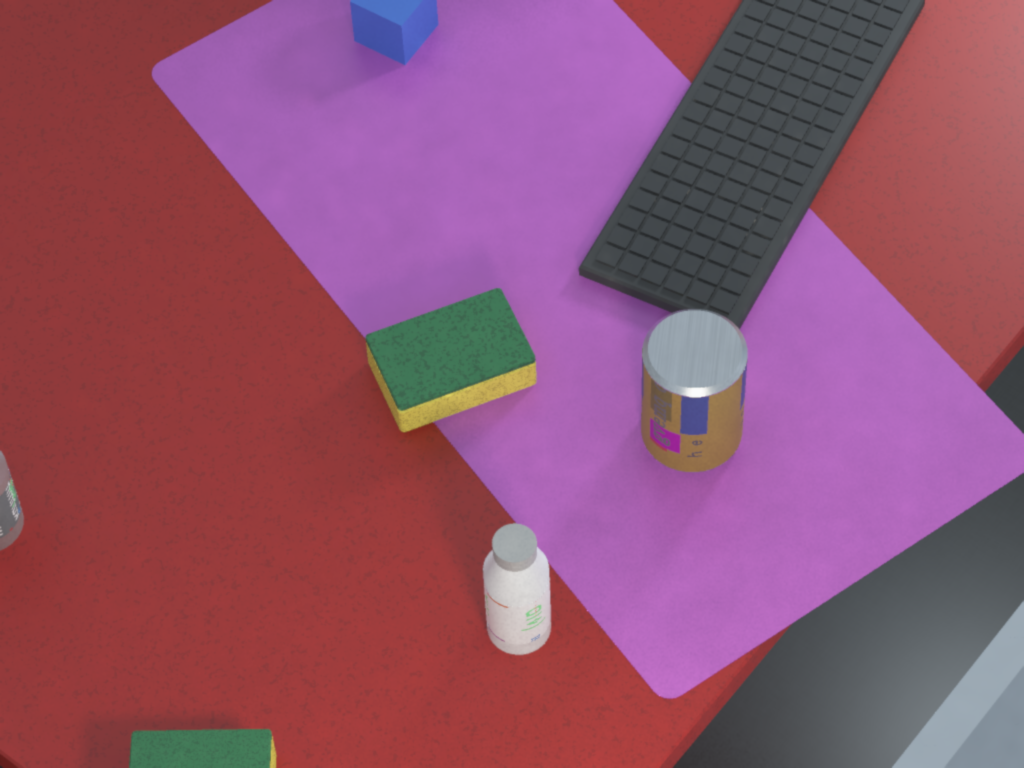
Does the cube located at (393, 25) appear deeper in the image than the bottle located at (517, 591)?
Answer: Yes.
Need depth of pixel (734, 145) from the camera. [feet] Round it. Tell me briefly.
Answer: Roughly 8 ft.
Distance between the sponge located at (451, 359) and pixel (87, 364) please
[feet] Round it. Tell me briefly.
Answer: It comes to 1 ft.
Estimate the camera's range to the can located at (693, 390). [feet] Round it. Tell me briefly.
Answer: 7 ft.
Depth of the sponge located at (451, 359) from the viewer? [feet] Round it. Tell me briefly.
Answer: Approximately 7 ft.
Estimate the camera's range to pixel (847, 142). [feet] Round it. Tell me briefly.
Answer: Roughly 8 ft from the viewpoint.
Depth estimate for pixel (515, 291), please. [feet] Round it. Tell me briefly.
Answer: It's 7 ft away.
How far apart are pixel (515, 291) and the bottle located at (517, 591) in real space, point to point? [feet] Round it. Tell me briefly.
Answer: 1 ft or so.
